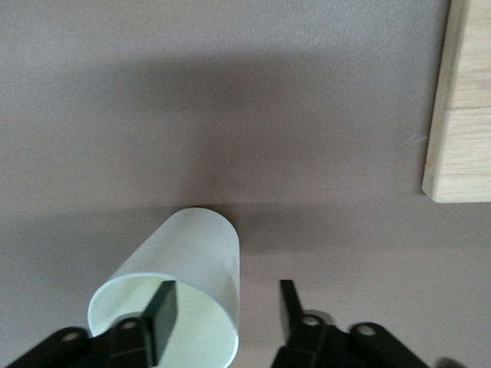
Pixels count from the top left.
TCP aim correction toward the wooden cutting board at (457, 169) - right 131 mm and up 68 mm
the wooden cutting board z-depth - 168 mm
